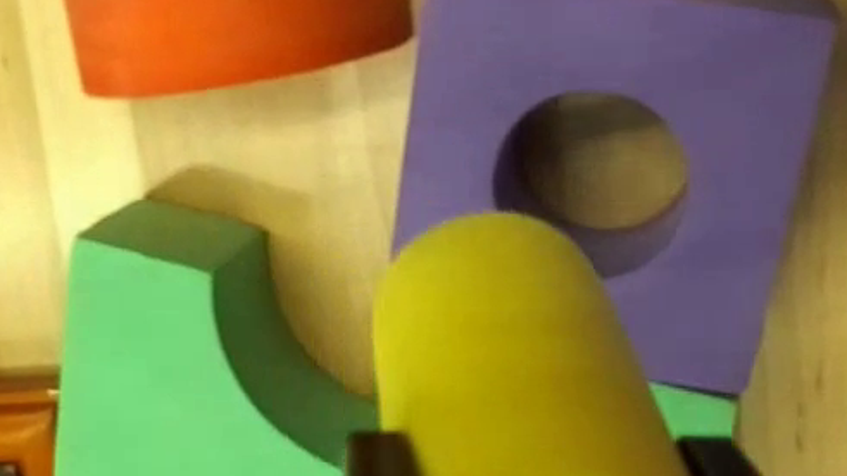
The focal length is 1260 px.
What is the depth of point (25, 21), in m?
0.318
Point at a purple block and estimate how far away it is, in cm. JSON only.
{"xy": [544, 28], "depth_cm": 24.1}
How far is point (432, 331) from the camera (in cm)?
17.7
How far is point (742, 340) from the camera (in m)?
0.254
